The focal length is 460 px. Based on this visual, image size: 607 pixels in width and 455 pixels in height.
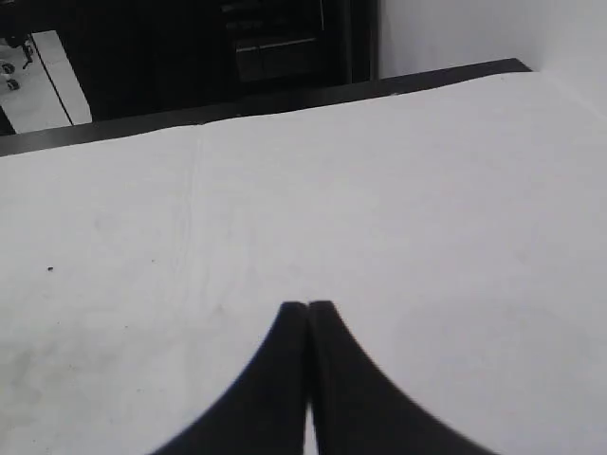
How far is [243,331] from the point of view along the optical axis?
28.9 cm

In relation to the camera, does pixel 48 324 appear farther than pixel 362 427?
Yes

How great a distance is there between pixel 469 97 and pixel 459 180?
151 millimetres

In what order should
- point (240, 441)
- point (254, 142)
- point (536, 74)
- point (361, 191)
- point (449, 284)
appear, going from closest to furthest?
1. point (240, 441)
2. point (449, 284)
3. point (361, 191)
4. point (254, 142)
5. point (536, 74)

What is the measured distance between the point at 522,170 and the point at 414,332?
0.740 feet

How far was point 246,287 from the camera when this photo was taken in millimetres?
318

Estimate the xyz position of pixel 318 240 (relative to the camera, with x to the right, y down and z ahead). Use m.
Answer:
(0.011, 0.026, 0.359)

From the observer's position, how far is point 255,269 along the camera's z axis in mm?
332

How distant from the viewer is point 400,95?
56.7 cm

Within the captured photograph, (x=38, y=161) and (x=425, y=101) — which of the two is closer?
(x=38, y=161)

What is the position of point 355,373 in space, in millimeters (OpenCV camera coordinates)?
(9, 29, 82)

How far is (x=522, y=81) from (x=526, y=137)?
9.0cm

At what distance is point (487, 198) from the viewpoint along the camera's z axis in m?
0.41

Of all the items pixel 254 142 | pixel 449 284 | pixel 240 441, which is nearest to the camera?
pixel 240 441

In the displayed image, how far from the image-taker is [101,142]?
468mm

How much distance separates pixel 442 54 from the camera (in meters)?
0.75

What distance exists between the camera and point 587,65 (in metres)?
0.45

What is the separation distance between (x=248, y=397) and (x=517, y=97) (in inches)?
20.26

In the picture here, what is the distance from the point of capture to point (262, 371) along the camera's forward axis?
0.275 ft

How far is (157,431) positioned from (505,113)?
0.44 m

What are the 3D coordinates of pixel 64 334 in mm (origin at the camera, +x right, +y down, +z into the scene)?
(-145, 77, 285)

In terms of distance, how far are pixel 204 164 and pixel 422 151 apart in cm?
21.6

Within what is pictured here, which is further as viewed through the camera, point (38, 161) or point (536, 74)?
point (536, 74)
